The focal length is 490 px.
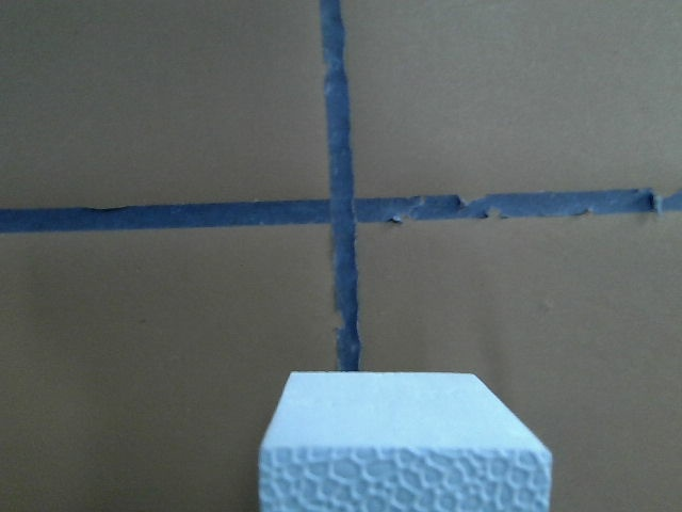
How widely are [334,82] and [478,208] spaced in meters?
0.08

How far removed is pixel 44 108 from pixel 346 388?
17.3 centimetres

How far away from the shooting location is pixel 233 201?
201 mm

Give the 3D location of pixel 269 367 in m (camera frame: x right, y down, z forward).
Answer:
(-0.029, 0.045, 0.197)

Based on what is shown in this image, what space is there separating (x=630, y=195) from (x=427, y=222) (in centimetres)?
8.3

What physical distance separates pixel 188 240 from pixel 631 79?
19.4cm

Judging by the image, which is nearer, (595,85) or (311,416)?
(311,416)

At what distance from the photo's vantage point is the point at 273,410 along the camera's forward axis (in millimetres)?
196

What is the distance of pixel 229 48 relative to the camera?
20.4 centimetres

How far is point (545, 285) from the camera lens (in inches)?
7.81

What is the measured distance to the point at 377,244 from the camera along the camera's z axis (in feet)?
0.65

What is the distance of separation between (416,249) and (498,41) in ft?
0.30

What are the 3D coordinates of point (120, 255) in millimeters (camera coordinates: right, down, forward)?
(-90, 0, 200)

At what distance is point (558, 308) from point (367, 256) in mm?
80

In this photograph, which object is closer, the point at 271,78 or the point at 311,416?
the point at 311,416

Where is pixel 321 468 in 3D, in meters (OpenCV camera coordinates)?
(-0.004, 0.041, 0.095)

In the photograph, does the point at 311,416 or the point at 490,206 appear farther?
the point at 490,206

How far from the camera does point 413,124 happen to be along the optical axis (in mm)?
202

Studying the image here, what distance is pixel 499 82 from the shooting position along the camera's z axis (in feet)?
0.67

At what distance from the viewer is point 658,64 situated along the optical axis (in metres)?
0.20

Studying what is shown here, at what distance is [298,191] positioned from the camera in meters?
0.20
